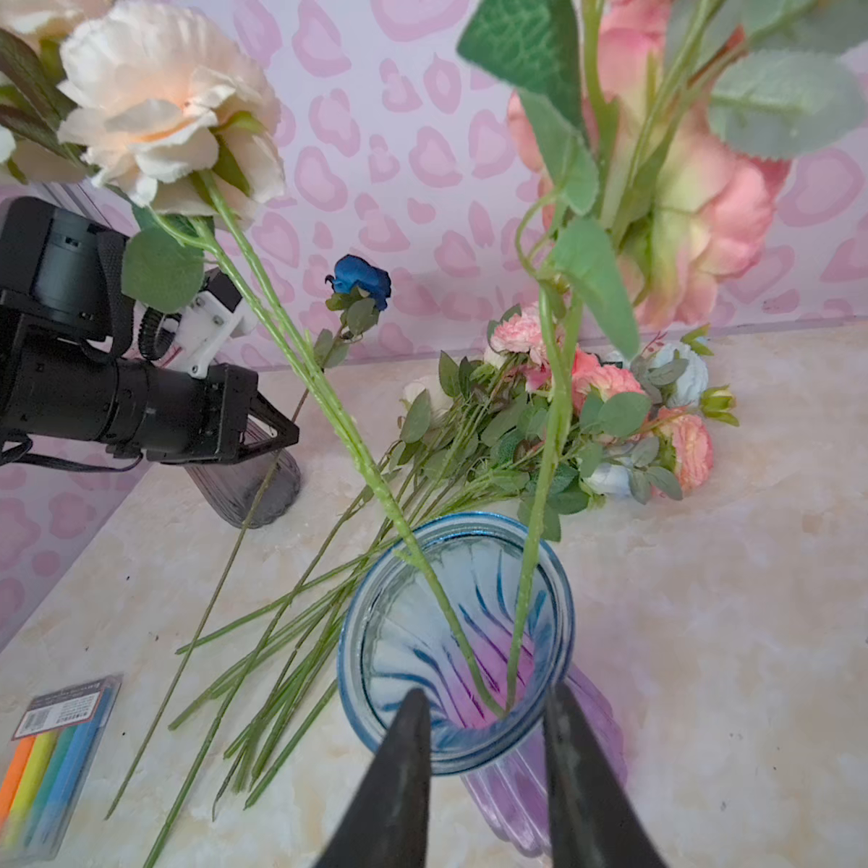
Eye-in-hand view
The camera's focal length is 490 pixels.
Q: To line the pink rose at [683, 432] up horizontally with the vase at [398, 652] in the image, which way should it slide, left or right?
A: Left
Q: Suppose a depth-based mist overlay is applied to the picture. Which of the pink rose at [683, 432] or the vase would be hidden more by the mist?
A: The pink rose
Q: If the gripper slid straight sideways into the pink rose at [683, 432], which side of the pink rose at [683, 432], as the camera sees it, would take the hit, right or left?
A: Left
Q: A robot ignoring depth compares the image sizes of the pink rose at [683, 432] and the vase. Would it underestimate or overestimate the true size of the vase relative to the pink rose at [683, 432]?
A: Overestimate
